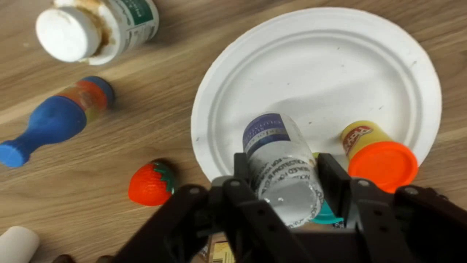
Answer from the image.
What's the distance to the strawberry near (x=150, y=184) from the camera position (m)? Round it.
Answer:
0.26 m.
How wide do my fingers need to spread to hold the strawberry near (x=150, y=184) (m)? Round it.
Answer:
0.04 m.
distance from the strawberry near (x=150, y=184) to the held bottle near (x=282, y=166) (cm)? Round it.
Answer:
16 cm.
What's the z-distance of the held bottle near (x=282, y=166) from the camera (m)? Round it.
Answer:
0.15 m.
